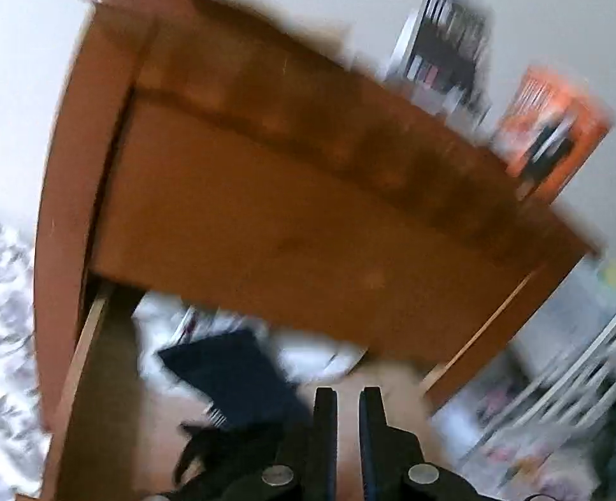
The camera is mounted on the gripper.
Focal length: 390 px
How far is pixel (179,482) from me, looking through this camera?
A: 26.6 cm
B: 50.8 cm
A

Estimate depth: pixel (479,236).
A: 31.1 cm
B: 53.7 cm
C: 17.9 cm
A

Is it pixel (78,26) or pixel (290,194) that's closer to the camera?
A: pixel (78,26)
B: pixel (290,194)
B

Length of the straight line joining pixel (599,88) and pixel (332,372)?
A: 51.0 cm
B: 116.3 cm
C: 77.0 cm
C

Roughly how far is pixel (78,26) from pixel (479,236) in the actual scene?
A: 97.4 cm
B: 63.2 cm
B

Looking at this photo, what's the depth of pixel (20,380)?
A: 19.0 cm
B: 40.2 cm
B

